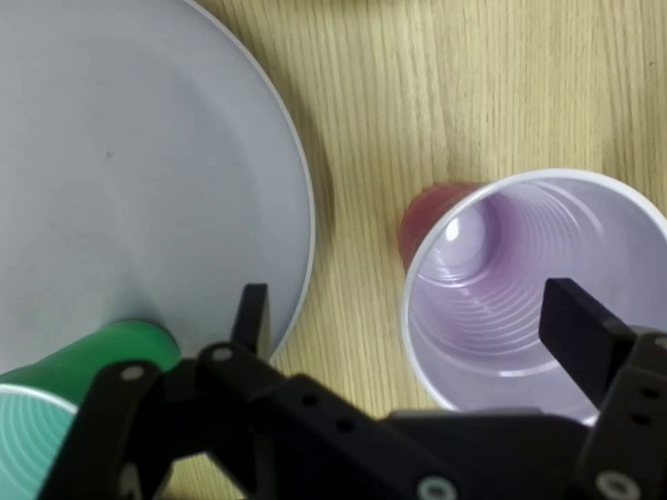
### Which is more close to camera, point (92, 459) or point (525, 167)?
Going with point (92, 459).

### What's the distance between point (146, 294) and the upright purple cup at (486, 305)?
The distance is about 0.181 m.

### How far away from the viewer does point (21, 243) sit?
Estimated at 0.274 m.

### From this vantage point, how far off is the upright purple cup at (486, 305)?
0.251 m or so.

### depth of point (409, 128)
Around 0.267 m.

